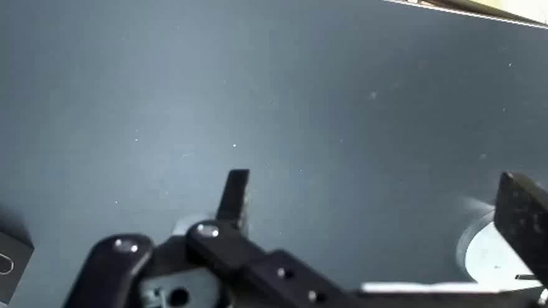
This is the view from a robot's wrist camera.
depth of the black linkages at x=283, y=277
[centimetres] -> 9.1 cm
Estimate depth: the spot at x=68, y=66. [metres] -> 0.520 m
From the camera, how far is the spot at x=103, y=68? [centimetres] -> 52.7 cm
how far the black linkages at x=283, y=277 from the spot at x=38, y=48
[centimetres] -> 50.9 cm
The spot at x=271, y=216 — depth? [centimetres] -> 66.2 cm
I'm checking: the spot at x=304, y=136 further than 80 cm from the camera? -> no
